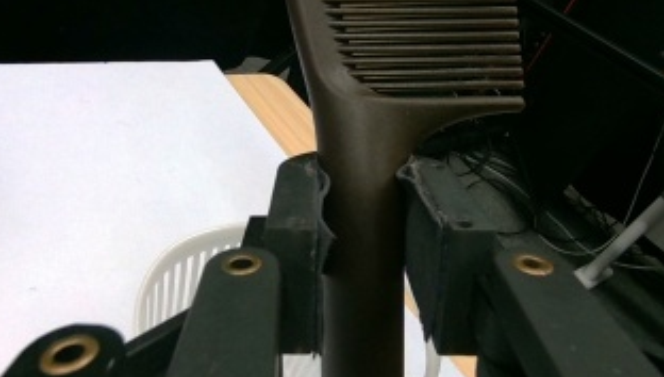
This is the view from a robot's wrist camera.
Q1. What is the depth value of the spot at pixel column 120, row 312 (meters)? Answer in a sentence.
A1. The camera sees the spot at pixel column 120, row 312 at a depth of 0.28 meters.

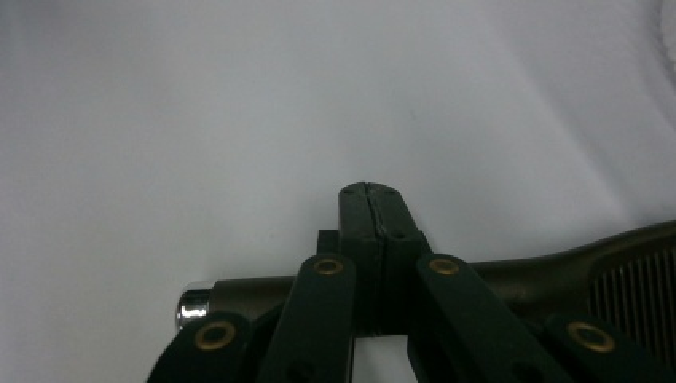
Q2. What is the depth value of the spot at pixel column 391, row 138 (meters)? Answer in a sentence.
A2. The camera sees the spot at pixel column 391, row 138 at a depth of 0.13 meters.

